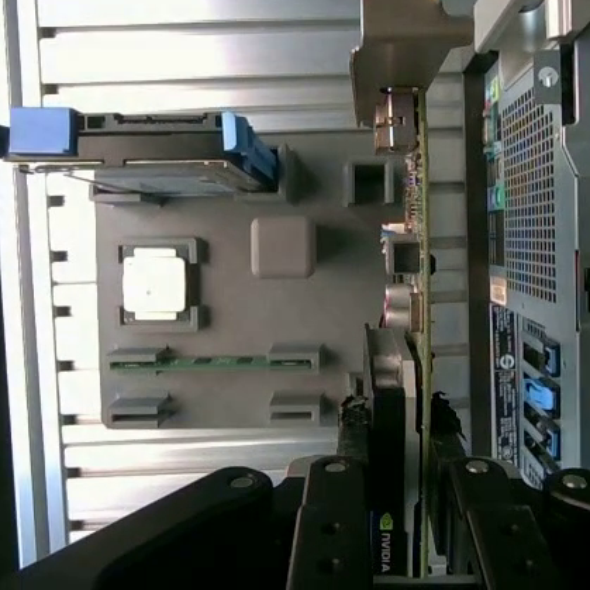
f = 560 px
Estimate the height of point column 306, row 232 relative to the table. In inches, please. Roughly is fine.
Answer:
Around 6 inches.
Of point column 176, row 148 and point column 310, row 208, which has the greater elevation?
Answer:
Point column 176, row 148.
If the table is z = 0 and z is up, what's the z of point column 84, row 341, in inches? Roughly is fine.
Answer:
Around 0 inches.
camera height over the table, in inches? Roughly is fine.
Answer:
Around 16 inches.
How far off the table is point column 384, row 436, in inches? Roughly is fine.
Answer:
Around 11 inches.
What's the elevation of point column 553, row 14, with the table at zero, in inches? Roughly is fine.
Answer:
Around 6 inches.
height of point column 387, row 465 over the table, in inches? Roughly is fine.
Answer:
Around 11 inches.
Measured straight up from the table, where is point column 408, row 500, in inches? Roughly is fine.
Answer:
Around 11 inches.
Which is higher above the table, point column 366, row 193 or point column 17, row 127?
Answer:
Point column 17, row 127.
